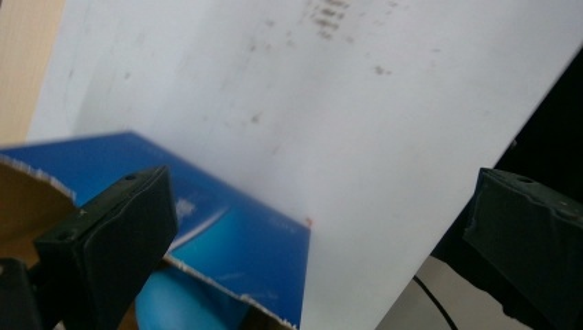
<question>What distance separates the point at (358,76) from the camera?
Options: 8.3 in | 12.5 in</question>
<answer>12.5 in</answer>
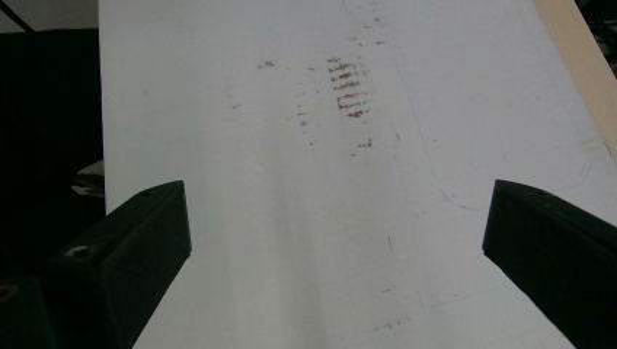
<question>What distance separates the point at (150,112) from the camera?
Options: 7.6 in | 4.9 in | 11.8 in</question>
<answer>11.8 in</answer>
